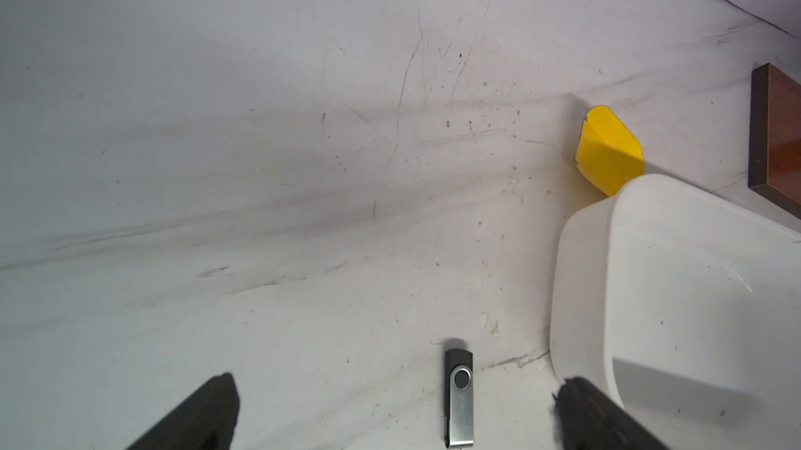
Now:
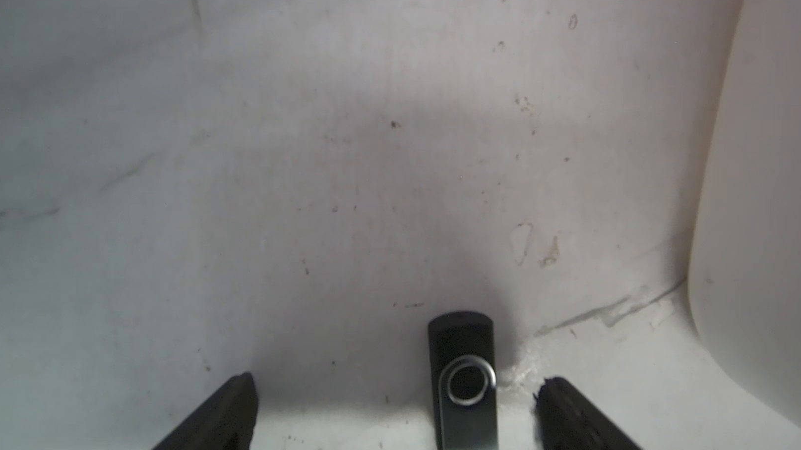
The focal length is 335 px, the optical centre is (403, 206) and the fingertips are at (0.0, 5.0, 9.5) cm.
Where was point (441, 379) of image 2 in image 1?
[451, 375]
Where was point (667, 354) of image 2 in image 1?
[545, 386]
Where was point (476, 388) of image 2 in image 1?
[465, 382]
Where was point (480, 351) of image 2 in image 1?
[468, 364]
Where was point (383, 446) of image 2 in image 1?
[418, 417]
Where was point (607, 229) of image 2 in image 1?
[517, 321]
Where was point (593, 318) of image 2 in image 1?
[513, 362]
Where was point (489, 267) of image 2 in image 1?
[470, 331]
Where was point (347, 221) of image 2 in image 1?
[416, 301]
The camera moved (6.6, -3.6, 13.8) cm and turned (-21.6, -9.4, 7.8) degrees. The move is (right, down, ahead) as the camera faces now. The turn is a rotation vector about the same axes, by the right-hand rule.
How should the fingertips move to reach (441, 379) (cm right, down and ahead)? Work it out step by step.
In image 1: (451, 375)
Lens distortion: small
Without the rotation = (451, 375) rotated by (21.6, 9.4, -7.8) degrees = (514, 229)
Parallax in y = 229 - 379 = -150 px
Pixels from centre = 229 - 206 = 23 px
Depth = (focal length · move down - pixels from centre · move ahead) / parallax = (335 · (-3.6) - 23 · 13.8) / (-150) = (-1206 - 317.4) / (-150) = -1523.4 / (-150) = 10.2 cm
Right of the camera ≈ 1.2 cm
Down from the camera ≈ 4.9 cm
Offset = (right, down, depth) - fingertips = (1.2, 4.9, 10.2) - (0.0, 5.0, 9.5) = (1.2, -0.1, 0.7) cm
Between the fingers? maybe
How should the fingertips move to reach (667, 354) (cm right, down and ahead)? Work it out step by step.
In image 1: (545, 386)
Lens distortion: small, but non-square pixels can throw off triangulation
Depth by eye ≈ 11.2 cm
Right of the camera ≈ 8.9 cm
Down from the camera ≈ 4.6 cm
Offset = (right, down, depth) - fingertips = (8.9, 4.6, 11.2) - (0.0, 5.0, 9.5) = (8.9, -0.4, 1.7) cm
Between the fingers? no
